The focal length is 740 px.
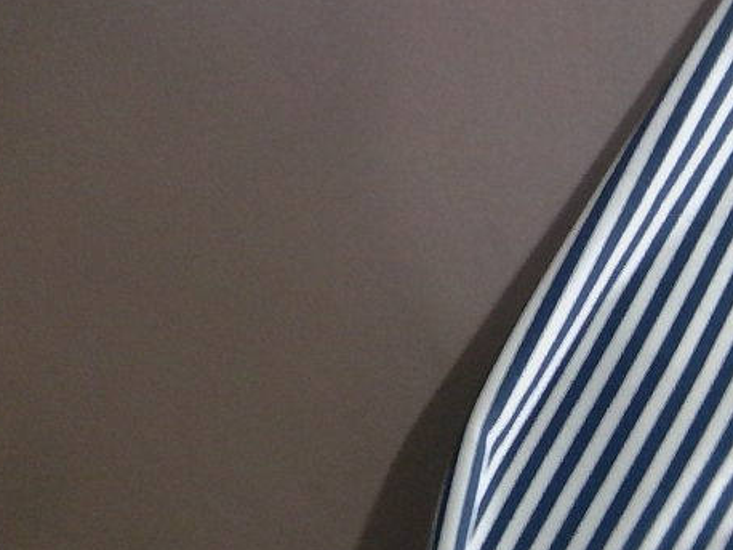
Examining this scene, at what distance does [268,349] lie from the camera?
169mm

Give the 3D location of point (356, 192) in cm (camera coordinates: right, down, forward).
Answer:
(-0.2, -1.9, 17.1)

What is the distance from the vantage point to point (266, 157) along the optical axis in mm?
171

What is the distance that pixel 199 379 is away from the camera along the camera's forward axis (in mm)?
169

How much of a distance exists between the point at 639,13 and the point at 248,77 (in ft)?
0.31

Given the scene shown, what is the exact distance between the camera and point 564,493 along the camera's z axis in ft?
0.53

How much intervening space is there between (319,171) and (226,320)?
0.131 feet

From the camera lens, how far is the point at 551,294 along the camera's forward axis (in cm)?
16.6

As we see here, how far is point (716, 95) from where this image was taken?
6.62 inches

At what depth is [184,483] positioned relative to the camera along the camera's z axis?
0.17m

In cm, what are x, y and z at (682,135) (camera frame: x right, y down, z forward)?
(7.3, -3.2, 16.8)

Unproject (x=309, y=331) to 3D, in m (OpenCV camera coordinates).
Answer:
(-0.013, 0.013, 0.169)

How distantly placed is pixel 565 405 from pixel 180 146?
10.5cm

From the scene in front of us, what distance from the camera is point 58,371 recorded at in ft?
0.56

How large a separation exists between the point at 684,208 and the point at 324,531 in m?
0.11

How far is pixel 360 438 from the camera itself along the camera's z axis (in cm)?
16.8

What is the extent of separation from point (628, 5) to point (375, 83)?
2.47 inches
